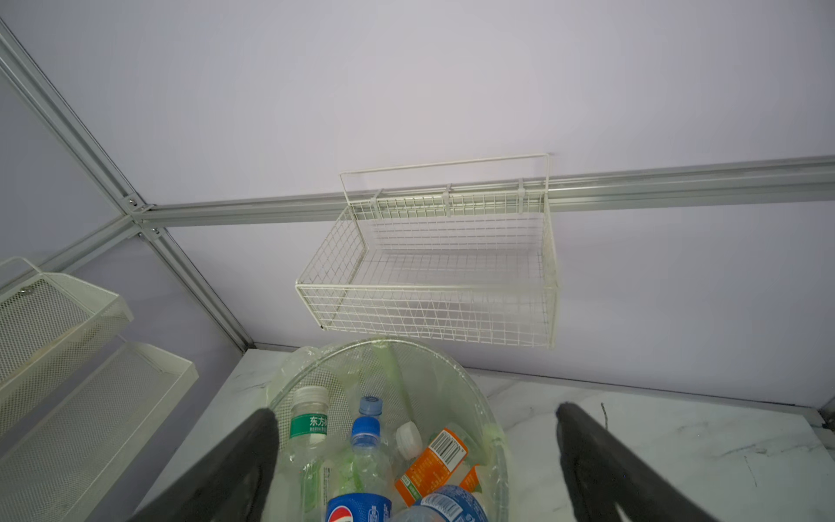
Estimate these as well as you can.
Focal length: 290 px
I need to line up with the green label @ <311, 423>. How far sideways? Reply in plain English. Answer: I need to move sideways to line up with the green label @ <311, 423>, and the move is 0.11 m to the left.
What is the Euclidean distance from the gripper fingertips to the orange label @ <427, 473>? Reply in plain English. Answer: The orange label @ <427, 473> sits 0.25 m from the gripper's fingertips.
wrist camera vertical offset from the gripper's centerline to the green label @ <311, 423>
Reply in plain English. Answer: Viewed through the wrist-mounted camera, the green label @ <311, 423> is displaced vertically from the gripper's boresight by 0.20 m down.
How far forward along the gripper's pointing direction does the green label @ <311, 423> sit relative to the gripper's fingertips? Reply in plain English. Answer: Along the gripper's pointing direction, the green label @ <311, 423> lies ahead of the fingertips by 0.14 m.
